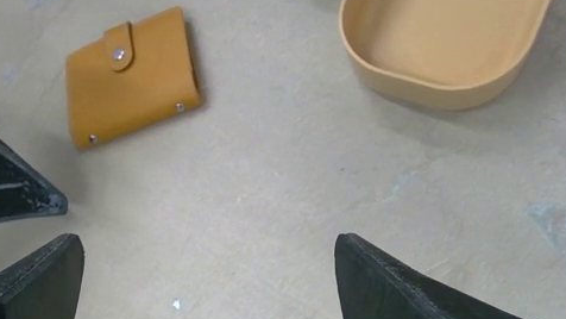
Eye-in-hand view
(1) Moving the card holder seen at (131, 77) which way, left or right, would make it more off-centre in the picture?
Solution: left
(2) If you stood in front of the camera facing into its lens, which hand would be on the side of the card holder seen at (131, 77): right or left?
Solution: right
